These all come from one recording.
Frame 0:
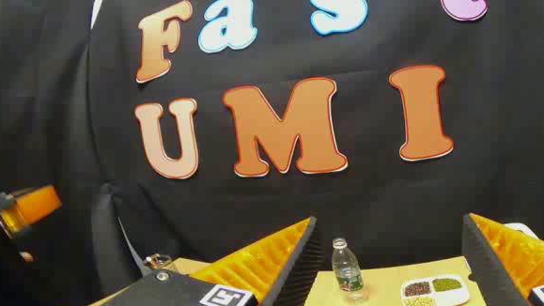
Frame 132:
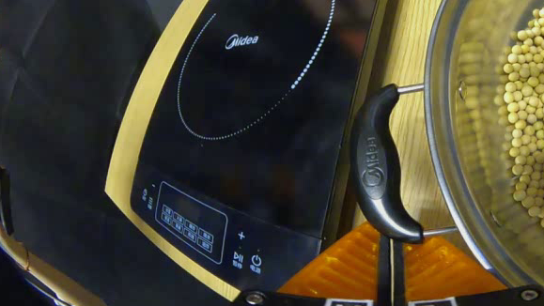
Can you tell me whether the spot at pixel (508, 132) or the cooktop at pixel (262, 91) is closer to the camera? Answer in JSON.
{"estimate": "spot at pixel (508, 132)"}
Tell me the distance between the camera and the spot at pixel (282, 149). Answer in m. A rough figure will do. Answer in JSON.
{"estimate_m": 0.19}
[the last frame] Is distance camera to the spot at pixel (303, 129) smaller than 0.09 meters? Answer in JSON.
{"estimate": false}
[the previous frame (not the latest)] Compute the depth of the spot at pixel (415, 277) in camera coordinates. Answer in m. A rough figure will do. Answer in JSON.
{"estimate_m": 0.69}
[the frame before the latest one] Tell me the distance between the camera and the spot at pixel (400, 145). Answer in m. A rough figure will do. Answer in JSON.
{"estimate_m": 0.80}
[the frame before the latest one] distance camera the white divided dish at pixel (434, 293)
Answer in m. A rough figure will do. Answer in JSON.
{"estimate_m": 0.57}
